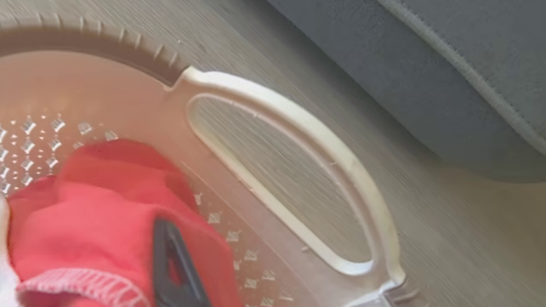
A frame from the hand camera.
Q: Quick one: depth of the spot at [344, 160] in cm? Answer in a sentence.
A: The spot at [344, 160] lies at roughly 15.5 centimetres from the camera.
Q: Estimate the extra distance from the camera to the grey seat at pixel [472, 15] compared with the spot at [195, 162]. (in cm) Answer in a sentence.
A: How much farther the grey seat at pixel [472, 15] is than the spot at [195, 162] from the camera: 14.8 centimetres.
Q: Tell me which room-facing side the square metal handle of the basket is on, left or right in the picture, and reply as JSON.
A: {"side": "right", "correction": "The handle is a curved, pale plastic loop, not square metal."}
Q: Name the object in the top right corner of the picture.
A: Grey upholstered furniture, likely a sofa
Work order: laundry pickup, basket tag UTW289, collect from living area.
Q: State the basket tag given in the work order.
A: The basket tag is UTW289.
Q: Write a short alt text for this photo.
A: Red fabric in a plastic laundry basket
